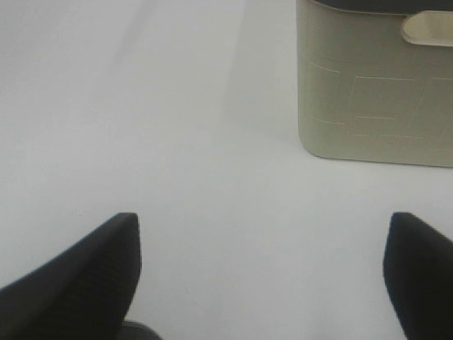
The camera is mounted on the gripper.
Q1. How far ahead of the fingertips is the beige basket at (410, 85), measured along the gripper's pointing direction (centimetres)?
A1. 21.3

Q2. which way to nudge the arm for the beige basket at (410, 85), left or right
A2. right

